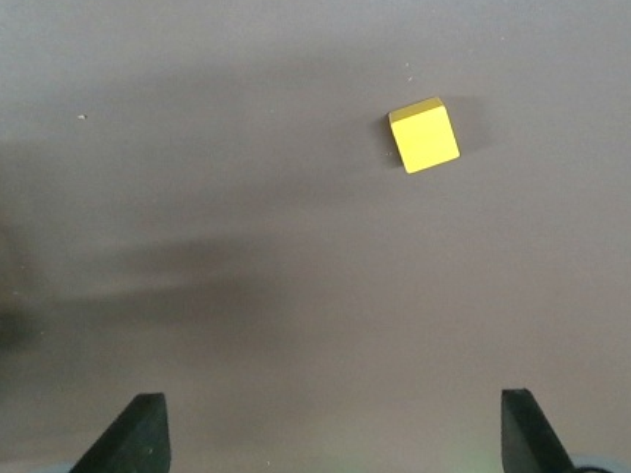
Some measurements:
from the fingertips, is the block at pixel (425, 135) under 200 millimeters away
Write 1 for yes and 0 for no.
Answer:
0
